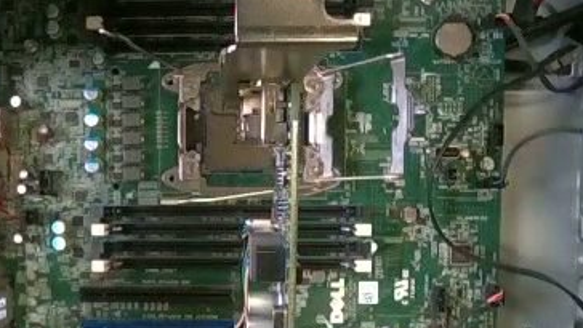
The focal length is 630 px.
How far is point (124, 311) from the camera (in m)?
0.374
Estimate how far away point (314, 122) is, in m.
0.352
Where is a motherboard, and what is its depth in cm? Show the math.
Pixel: (141, 183)
Endpoints: (0, 221), (498, 227)
Size in pixels = √((498 - 0)² + (227 - 221)²) = 498 px
True size ≈ 28.8 cm
Distance from the camera = focal length × true size / size in pixels = 630 × 28.8 / 498 = 36.4 cm
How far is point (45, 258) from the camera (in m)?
0.375
